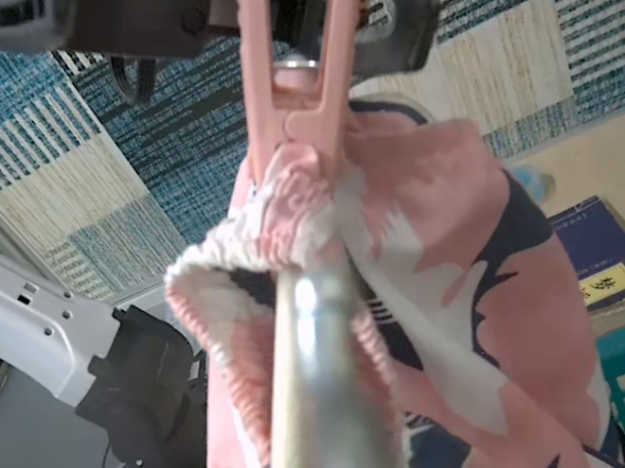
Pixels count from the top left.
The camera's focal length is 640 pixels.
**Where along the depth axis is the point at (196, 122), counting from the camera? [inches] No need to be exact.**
29 inches

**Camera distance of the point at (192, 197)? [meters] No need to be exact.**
0.78 meters

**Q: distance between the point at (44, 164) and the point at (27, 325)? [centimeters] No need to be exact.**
37 centimeters

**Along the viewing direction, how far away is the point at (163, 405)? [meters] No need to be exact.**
0.46 meters

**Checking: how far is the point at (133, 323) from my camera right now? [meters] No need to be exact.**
0.47 meters

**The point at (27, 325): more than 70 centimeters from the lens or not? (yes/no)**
No

